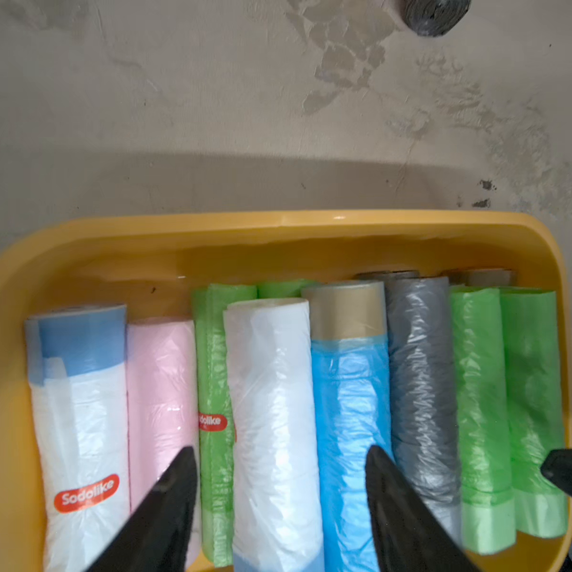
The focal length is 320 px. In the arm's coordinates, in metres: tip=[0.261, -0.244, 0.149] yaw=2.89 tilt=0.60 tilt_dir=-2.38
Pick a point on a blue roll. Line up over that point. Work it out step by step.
Blue roll: pixel (351, 406)
Where the gripper would land: (240, 397)
Error right in the image ≈ 0.055 m
Error up in the image ≈ -0.009 m
Image right, in the arm's axes = (cos(yaw), sin(yaw)) = (cos(2.89), sin(2.89)) = (-0.969, 0.249)
Image up, in the arm's axes = (-sin(yaw), cos(yaw)) = (-0.249, -0.969)
Move = error right · image right + error up · image up = 0.055 · (-0.969, 0.249) + (-0.009) · (-0.249, -0.969) = (-0.051, 0.022) m
Target = tip + move = (0.261, -0.244) + (-0.051, 0.022) = (0.210, -0.222) m
Length of the move = √((-0.051)² + 0.022²) = 0.056 m
Lined up to begin with (within 0.02 m)? 0.056 ≥ 0.02, so no
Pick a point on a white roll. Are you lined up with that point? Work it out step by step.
White roll: pixel (270, 420)
Where the gripper would land: (240, 397)
Error right in the image ≈ 0.013 m
Error up in the image ≈ -0.010 m
Image right, in the arm's axes = (cos(yaw), sin(yaw)) = (cos(2.89), sin(2.89)) = (-0.969, 0.249)
Image up, in the arm's axes = (-sin(yaw), cos(yaw)) = (-0.249, -0.969)
Move = error right · image right + error up · image up = 0.013 · (-0.969, 0.249) + (-0.010) · (-0.249, -0.969) = (-0.010, 0.013) m
Target = tip + move = (0.261, -0.244) + (-0.010, 0.013) = (0.251, -0.231) m
Length of the move = √((-0.010)² + 0.013²) = 0.016 m
Lined up (within 0.02 m)? 0.016 < 0.02, so yes
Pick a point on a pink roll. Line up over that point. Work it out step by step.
Pink roll: pixel (158, 387)
Where the gripper would land: (240, 397)
Error right in the image ≈ -0.037 m
Error up in the image ≈ -0.002 m
Image right, in the arm's axes = (cos(yaw), sin(yaw)) = (cos(2.89), sin(2.89)) = (-0.969, 0.249)
Image up, in the arm's axes = (-sin(yaw), cos(yaw)) = (-0.249, -0.969)
Move = error right · image right + error up · image up = -0.037 · (-0.969, 0.249) + (-0.002) · (-0.249, -0.969) = (0.036, -0.007) m
Target = tip + move = (0.261, -0.244) + (0.036, -0.007) = (0.297, -0.251) m
Length of the move = √(0.036² + (-0.007)²) = 0.037 m
Lined up to begin with (within 0.02 m)? 0.037 ≥ 0.02, so no
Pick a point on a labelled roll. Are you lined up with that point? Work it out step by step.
Labelled roll: pixel (77, 420)
Where the gripper would land: (240, 397)
Error right in the image ≈ -0.072 m
Error up in the image ≈ -0.012 m
Image right, in the arm's axes = (cos(yaw), sin(yaw)) = (cos(2.89), sin(2.89)) = (-0.969, 0.249)
Image up, in the arm's axes = (-sin(yaw), cos(yaw)) = (-0.249, -0.969)
Move = error right · image right + error up · image up = -0.072 · (-0.969, 0.249) + (-0.012) · (-0.249, -0.969) = (0.073, -0.006) m
Target = tip + move = (0.261, -0.244) + (0.073, -0.006) = (0.334, -0.250) m
Length of the move = √(0.073² + (-0.006)²) = 0.073 m
Lined up (within 0.02 m)? 0.073 ≥ 0.02, so no
